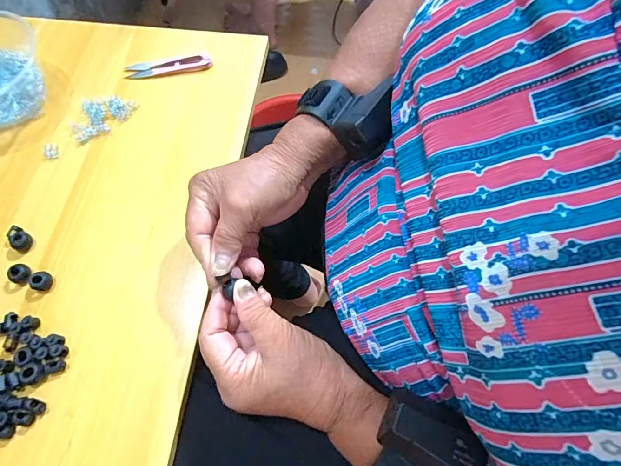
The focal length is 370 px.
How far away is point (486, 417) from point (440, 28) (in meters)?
0.192

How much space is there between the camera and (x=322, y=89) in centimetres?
29.9

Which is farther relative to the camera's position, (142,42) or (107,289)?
(142,42)

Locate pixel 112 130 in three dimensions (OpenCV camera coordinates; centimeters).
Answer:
(-21.8, -11.3, 39.1)

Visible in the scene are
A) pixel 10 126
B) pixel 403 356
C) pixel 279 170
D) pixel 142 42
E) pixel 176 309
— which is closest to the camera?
pixel 403 356

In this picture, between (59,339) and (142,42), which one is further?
(142,42)

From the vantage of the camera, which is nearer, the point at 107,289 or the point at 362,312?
the point at 362,312

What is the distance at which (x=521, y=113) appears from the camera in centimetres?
16.8

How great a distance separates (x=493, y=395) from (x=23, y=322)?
34.9 centimetres

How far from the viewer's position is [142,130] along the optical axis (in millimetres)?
400

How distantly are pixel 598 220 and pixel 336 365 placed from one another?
176 millimetres

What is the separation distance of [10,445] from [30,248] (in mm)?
167

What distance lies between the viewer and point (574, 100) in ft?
0.506

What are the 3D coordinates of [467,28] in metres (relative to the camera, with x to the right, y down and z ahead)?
(0.074, -0.098, 0.183)

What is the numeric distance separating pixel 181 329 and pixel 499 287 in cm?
25.0

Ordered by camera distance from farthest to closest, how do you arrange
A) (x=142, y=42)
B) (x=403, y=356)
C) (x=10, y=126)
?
(x=142, y=42)
(x=10, y=126)
(x=403, y=356)

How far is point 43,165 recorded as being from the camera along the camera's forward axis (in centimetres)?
37.3

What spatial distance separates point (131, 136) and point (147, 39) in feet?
0.460

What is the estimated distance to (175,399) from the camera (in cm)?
29.0

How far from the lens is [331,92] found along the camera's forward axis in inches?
11.76

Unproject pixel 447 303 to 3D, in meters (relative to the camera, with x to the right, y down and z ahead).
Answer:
(0.071, 0.037, 0.200)

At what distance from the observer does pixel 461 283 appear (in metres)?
0.176

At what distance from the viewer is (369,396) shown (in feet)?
0.834
